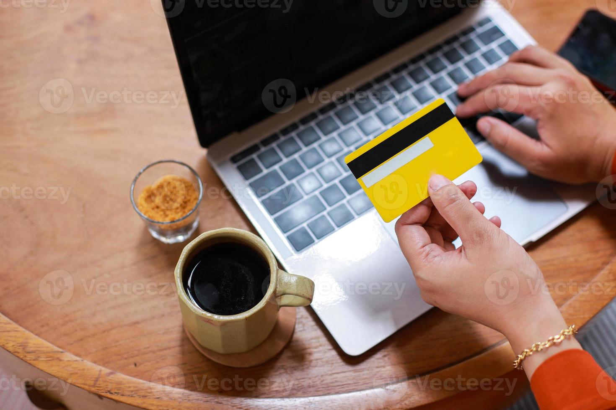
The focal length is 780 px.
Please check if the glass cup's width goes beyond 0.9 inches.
Yes
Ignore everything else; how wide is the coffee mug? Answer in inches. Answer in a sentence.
Edge to edge, the coffee mug spans 3.6 inches.
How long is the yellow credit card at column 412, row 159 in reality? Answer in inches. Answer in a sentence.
Judging from the image, the yellow credit card at column 412, row 159 is about 3.3 inches long.
